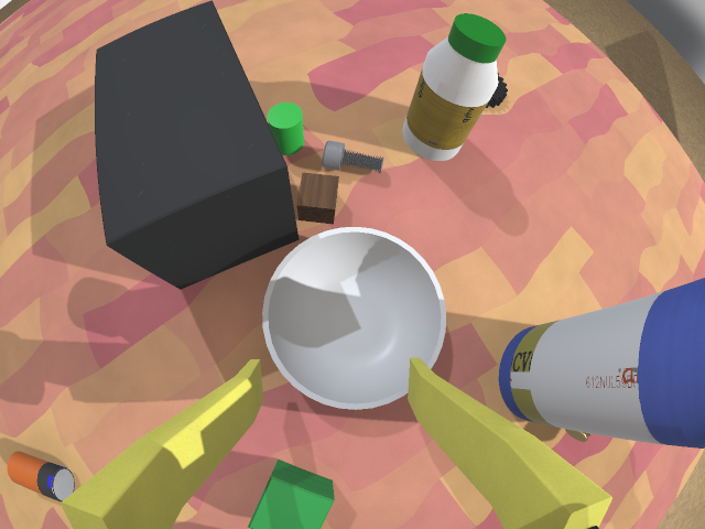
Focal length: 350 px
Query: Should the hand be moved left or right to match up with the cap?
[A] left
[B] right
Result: A
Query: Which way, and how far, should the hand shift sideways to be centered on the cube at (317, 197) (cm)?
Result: Left 1.0 cm
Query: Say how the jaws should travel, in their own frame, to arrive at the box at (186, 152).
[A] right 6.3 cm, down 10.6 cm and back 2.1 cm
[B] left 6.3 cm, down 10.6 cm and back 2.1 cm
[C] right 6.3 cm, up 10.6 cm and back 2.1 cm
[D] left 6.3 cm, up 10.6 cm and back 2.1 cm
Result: D
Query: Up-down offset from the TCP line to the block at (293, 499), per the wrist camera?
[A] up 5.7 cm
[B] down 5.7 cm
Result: B
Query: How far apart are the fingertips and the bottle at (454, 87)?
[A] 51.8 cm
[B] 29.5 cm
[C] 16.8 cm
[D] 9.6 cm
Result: C
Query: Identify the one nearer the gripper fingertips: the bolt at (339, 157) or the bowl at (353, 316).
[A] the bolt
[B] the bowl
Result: B
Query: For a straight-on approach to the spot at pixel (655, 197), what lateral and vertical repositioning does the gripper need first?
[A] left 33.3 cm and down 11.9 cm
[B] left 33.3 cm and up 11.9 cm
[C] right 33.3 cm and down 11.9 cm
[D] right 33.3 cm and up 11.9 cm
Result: D
